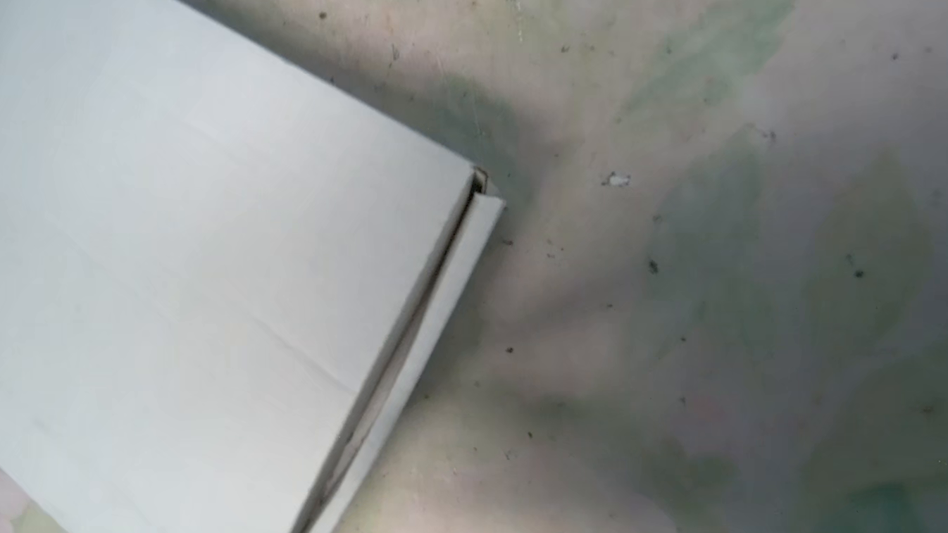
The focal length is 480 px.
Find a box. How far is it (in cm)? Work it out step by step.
Pixel: (167, 231)
Edges: (11, 478), (252, 42)
Span in the image = √((252 − 11)² + (478 − 42)²) = 498 px
True span ≈ 16.0 cm
Depth = focal length × true span / span in the image = 480 × 16.0 / 498 = 15.4 cm
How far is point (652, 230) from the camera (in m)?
0.125
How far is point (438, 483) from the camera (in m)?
0.147
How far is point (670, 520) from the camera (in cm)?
12.6
